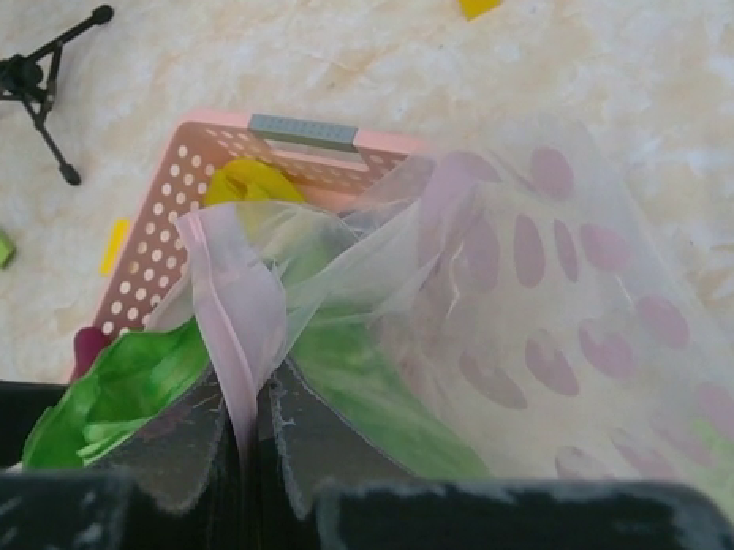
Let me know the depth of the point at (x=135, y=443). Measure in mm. 83
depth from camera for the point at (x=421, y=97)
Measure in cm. 49
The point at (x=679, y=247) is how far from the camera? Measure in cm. 40
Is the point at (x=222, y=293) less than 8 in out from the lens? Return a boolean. True
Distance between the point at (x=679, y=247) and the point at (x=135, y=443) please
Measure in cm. 37
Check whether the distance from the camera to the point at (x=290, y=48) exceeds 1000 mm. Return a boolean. False
